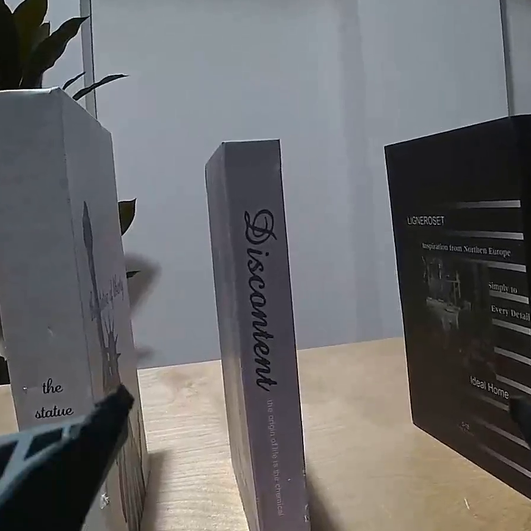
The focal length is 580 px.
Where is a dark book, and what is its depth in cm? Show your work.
Location: (475, 206)
Edge pixels: (469, 126), (498, 476)
Apparent size = sqrt((498 - 469)^2 + (476 - 126)^2) = 351 px
True size ≈ 24.6 cm
Depth = focal length * true size / apparent size = 580 * 24.6 / 351 = 40.6 cm
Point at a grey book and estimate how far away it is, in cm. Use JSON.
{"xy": [243, 176], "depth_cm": 29.6}
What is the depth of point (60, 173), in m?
0.273
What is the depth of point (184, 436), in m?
0.523
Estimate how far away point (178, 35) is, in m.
1.762
